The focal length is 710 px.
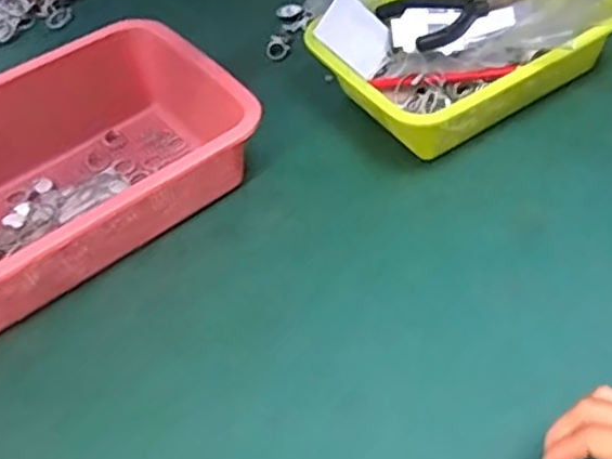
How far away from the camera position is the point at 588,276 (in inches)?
20.33

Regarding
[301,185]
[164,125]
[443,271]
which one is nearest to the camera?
[443,271]

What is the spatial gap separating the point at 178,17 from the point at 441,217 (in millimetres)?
437

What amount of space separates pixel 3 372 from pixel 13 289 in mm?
62

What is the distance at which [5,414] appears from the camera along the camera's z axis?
1.795ft

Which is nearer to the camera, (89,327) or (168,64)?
(89,327)

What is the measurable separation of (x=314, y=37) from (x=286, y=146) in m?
0.104

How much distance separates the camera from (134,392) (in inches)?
22.28

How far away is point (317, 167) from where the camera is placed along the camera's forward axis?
641 millimetres

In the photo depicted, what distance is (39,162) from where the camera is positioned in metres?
0.725

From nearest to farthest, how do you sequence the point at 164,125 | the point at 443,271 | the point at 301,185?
1. the point at 443,271
2. the point at 301,185
3. the point at 164,125

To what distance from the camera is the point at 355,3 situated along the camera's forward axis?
67.2 cm

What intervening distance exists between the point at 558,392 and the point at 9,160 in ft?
1.762

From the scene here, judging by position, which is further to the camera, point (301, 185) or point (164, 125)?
point (164, 125)

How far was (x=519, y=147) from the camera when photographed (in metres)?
0.615

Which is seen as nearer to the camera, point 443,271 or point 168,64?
point 443,271

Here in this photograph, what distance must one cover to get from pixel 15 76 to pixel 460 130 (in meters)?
0.409

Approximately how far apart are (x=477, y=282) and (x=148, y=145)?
343 millimetres

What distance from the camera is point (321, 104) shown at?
2.312 feet

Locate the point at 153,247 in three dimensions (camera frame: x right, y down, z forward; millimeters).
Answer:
(-126, 15, 629)

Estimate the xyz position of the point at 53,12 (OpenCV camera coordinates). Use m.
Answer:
(-0.295, -0.259, 0.900)

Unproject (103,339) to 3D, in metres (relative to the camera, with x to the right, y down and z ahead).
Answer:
(-0.156, 0.087, 0.589)

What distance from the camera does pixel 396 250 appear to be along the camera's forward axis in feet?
1.891
